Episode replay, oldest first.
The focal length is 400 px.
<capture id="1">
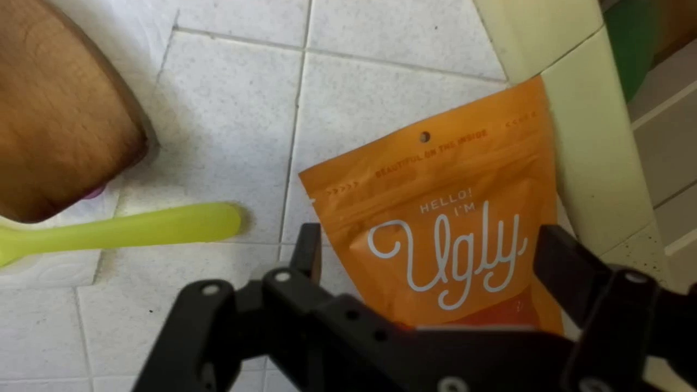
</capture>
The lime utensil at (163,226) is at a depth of 20.6 cm.
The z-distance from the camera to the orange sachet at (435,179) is 21.8 cm.
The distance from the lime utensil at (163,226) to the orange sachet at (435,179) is 14.5 cm.
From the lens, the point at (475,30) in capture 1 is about 19.3 cm away.
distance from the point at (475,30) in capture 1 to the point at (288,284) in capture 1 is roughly 15.3 cm
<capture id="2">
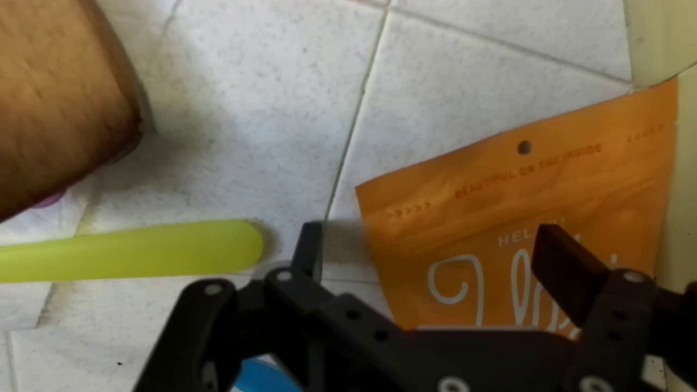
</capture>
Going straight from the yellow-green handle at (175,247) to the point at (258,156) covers 4.4 cm.
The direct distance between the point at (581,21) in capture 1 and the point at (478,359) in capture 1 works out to 18.5 cm.
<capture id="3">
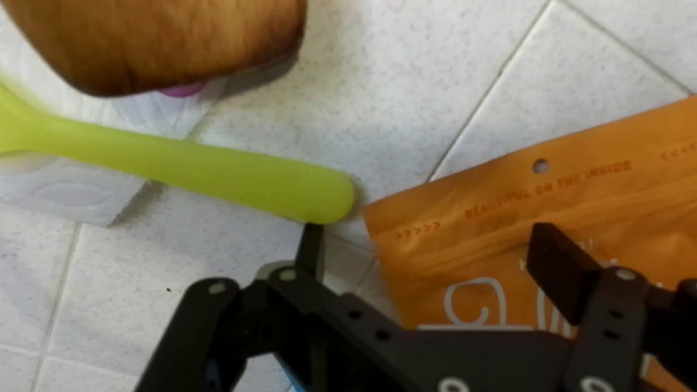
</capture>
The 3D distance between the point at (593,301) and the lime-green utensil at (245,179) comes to 10.9 cm.
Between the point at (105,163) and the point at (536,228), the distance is 15.5 cm.
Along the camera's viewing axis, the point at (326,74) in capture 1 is 19.0 cm out.
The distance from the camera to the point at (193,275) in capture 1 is 23.2 cm.
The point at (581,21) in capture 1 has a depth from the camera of 19.6 cm.
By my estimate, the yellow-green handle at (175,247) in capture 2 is 14.2 cm from the camera.
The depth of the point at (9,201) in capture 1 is 15.7 cm.
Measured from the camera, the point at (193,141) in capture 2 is 13.2 cm away.
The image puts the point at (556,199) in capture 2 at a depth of 16.6 cm.
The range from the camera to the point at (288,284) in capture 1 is 11.2 cm.
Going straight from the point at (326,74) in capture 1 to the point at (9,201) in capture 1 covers 14.0 cm.
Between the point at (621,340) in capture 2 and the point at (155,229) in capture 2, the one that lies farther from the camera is the point at (155,229) in capture 2.
